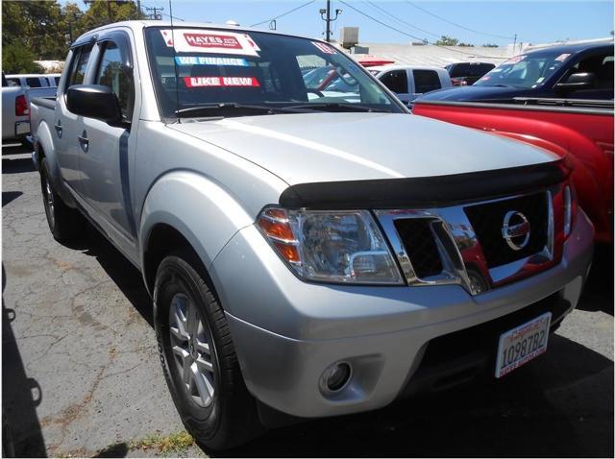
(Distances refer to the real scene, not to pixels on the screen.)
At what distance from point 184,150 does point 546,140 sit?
2.17 meters

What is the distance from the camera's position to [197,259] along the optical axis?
6.44 ft

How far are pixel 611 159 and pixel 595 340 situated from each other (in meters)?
1.08

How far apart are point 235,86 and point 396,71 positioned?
10.2m

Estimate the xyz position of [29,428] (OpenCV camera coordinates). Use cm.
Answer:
(-128, 92, 234)

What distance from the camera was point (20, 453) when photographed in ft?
7.17

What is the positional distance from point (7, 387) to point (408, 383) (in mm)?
2148

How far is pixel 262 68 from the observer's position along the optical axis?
3.01 metres

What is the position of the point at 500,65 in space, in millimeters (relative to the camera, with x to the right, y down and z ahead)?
(2747, -2336, 7258)

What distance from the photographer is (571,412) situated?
7.93 feet

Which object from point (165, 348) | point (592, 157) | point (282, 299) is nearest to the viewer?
point (282, 299)

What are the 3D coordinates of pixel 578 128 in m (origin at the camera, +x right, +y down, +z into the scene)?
(1.58, -0.59, 2.96)

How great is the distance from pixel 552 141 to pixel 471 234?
1.70 meters

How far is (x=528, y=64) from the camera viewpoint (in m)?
6.82

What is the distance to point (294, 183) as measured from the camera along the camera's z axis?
5.32ft

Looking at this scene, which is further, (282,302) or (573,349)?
(573,349)

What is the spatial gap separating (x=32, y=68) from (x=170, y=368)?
32.5 m

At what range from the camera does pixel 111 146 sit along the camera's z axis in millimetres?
2830

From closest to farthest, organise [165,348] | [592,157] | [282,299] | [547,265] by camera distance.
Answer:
[282,299]
[547,265]
[165,348]
[592,157]

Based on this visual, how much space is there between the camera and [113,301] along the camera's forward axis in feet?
11.9

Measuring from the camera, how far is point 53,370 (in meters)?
2.78

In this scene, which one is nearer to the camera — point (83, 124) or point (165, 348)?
point (165, 348)
